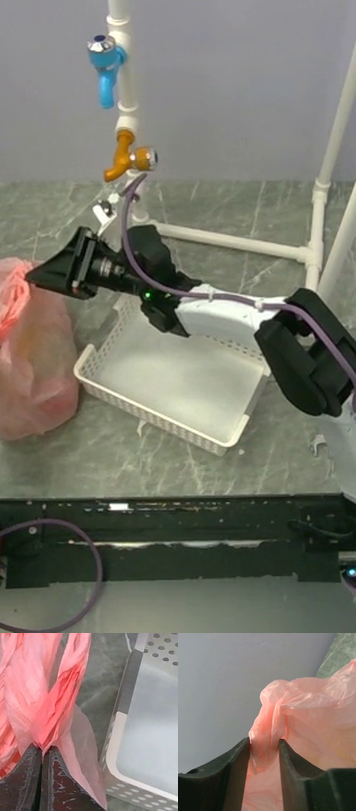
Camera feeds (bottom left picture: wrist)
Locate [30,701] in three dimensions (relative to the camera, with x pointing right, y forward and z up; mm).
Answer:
(-26, 155, 10)

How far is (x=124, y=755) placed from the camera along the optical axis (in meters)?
0.412

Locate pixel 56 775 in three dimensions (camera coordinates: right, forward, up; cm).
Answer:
(-1.0, 10.6, -1.6)

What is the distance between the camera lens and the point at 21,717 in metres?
0.153

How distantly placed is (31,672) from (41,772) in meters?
0.065

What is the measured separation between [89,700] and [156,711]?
8.9 centimetres

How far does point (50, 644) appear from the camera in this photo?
0.168 metres

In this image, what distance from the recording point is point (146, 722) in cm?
44.0

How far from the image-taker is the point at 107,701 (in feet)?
1.441

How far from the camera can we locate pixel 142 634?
15.24 inches

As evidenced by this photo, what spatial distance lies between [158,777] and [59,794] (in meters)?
0.338

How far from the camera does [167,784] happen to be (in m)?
0.414

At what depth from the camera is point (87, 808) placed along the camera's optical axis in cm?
8.3

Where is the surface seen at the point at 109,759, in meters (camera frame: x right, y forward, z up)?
(0.018, 0.316, -0.033)

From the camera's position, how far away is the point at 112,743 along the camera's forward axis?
0.323 metres

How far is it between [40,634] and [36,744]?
5.8 centimetres

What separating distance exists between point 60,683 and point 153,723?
30.5 cm
